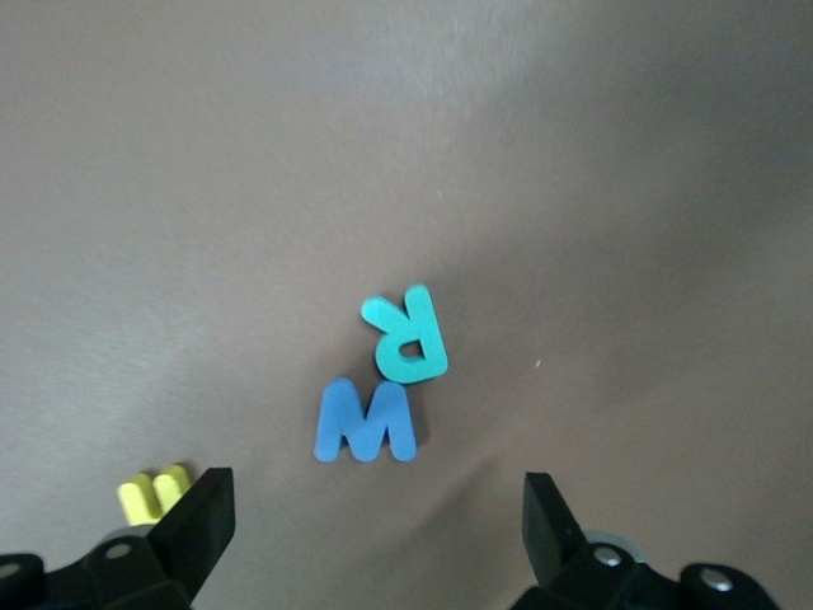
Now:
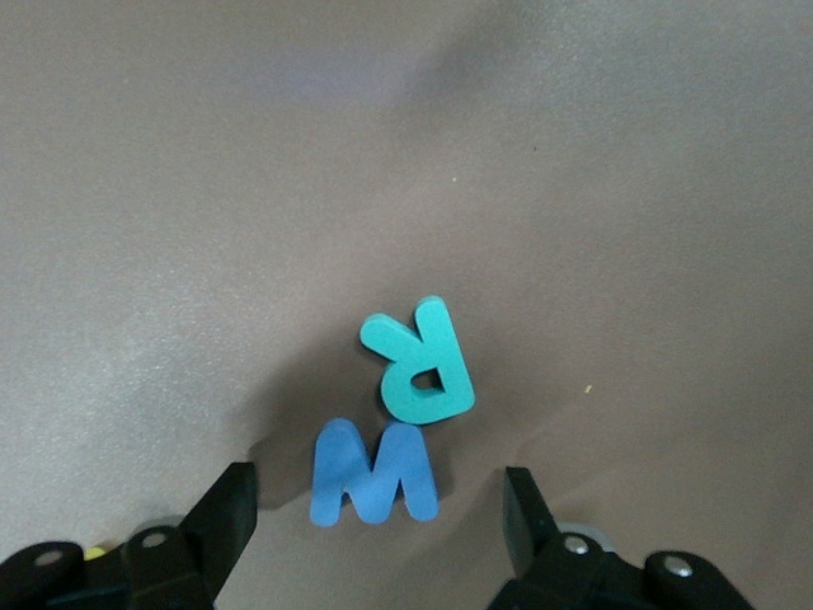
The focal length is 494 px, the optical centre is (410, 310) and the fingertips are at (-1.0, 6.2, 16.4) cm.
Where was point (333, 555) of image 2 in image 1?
[331, 488]
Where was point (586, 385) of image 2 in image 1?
[537, 360]
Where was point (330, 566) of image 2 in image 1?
[328, 496]
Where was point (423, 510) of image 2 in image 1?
[404, 452]
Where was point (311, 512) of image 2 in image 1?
[316, 450]
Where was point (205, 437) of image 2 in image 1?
[233, 387]
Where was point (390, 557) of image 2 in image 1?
[376, 491]
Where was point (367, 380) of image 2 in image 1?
[365, 347]
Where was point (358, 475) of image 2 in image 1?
[354, 422]
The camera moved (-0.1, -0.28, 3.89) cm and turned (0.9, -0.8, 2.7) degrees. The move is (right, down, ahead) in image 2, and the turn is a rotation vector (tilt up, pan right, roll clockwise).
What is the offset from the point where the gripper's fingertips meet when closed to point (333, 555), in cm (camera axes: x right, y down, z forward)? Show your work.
Match in image 1: (331, 488)
Lens distortion: small
Without the rotation = (331, 488) rotated by (-0.9, 0.8, -2.7) degrees = (346, 500)
Shift in y = 500 - 555 = -55 px
Pixels from centre = 500 - 310 = 190 px
Depth = (focal length · move down - pixels from centre · move ahead) / shift = (494 · (-0.28) - 190 · 3.89) / (-55) = (-138.32 - 739.1) / (-55) = -877.42 / (-55) = 16.0 cm
Right of the camera = (x - centre x) · depth / focal length = (333 - 410) · 16.0 / 494 = -2.5 cm
Down from the camera = (y - centre y) · depth / focal length = (555 - 310) · 16.0 / 494 = 7.9 cm
Offset = (right, down, depth) - fingertips = (-2.5, 7.9, 16.0) - (-1.0, 6.2, 16.4) = (-1.5, 1.7, -0.4) cm
Between the fingers? maybe
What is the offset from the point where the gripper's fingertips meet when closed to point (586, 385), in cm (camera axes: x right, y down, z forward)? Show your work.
Match in image 1: (537, 360)
Lens distortion: small
Without the rotation = (537, 360) rotated by (-0.9, 0.8, -2.7) degrees = (547, 362)
Shift in x = 547 - 586 = -39 px
Pixels from centre = 547 - 410 = 137 px
Depth = (focal length · move right - pixels from centre · move ahead) / shift = (494 · (-0.1) - 137 · 3.89) / (-39) = (-49.4 - 532.93) / (-39) = -582.33 / (-39) = 14.9 cm
Right of the camera = (x - centre x) · depth / focal length = (586 - 410) · 14.9 / 494 = 5.3 cm
Down from the camera = (y - centre y) · depth / focal length = (385 - 310) · 14.9 / 494 = 2.3 cm
Offset = (right, down, depth) - fingertips = (5.3, 2.3, 14.9) - (-1.0, 6.2, 16.4) = (6.3, -3.9, -1.5) cm
Between the fingers? no
